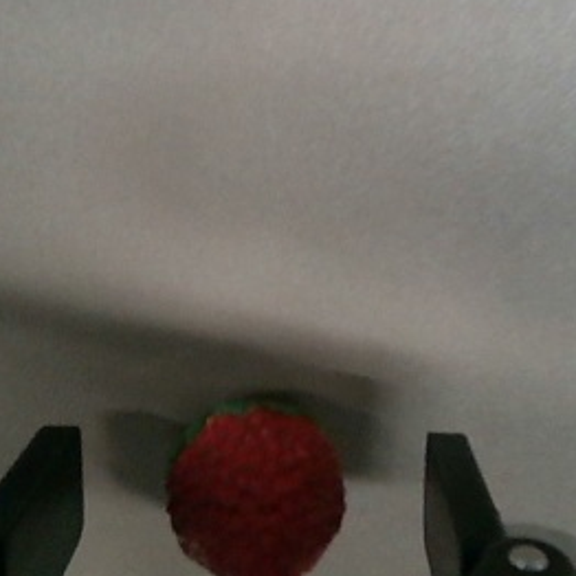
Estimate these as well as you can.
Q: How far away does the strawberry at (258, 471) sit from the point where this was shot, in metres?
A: 0.140 metres.
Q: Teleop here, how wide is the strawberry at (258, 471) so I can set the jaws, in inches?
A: 1.2 inches.
